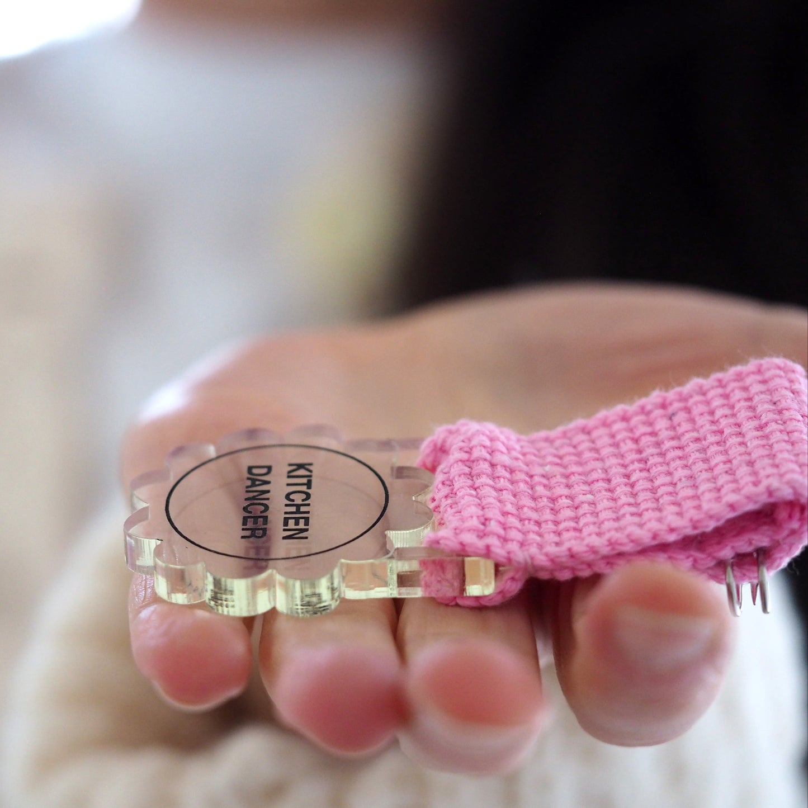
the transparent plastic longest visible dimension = 4.3 cm
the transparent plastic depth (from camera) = 16.5 cm
